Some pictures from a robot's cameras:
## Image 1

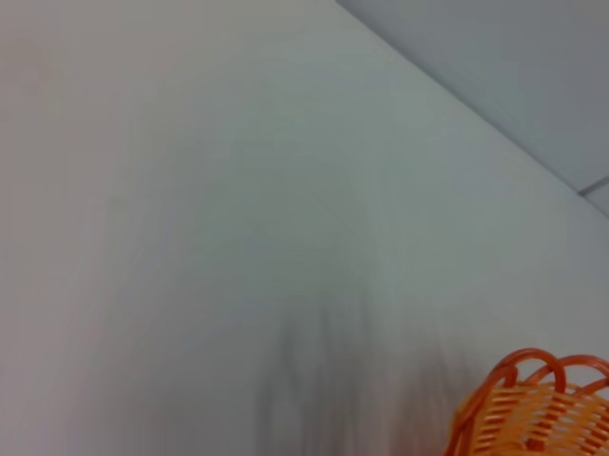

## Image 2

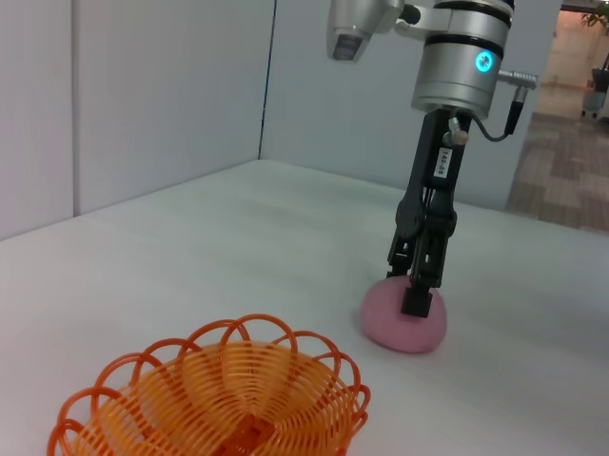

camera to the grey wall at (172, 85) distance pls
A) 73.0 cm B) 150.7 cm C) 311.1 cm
A)
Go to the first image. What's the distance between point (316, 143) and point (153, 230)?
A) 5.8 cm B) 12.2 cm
B)
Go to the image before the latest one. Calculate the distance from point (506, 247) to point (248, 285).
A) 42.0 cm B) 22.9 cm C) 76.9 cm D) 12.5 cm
B)
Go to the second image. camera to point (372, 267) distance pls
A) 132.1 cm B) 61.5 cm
B)
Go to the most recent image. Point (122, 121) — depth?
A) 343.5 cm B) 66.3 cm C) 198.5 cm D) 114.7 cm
B)
